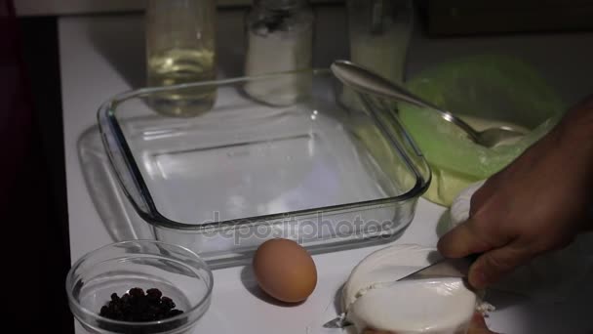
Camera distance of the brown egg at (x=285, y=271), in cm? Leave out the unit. 86.3
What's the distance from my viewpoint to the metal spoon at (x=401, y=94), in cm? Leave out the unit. 101.6
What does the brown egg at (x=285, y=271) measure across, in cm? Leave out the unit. 4.1
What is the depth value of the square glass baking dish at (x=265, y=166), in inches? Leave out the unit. 41.1
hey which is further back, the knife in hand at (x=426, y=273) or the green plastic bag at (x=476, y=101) green plastic bag
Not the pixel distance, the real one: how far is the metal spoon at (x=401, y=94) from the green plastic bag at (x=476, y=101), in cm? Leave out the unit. 10.2
